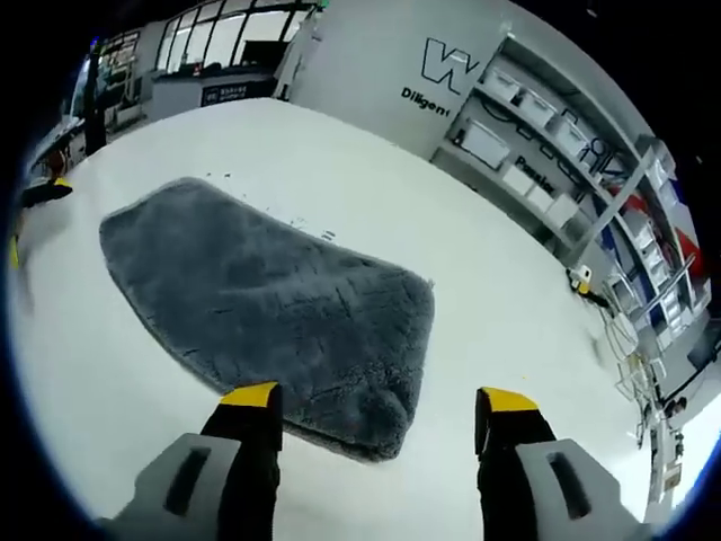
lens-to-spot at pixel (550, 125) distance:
119.7 centimeters
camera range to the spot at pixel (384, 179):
48.1 centimeters
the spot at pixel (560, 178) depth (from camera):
170.7 centimeters
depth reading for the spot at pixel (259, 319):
15.3 centimeters
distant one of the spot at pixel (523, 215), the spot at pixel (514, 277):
the spot at pixel (523, 215)
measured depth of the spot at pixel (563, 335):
40.0 centimeters
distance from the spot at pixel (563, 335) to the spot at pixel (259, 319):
57.1 centimeters
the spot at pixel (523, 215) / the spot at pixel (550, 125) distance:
105.3 centimeters
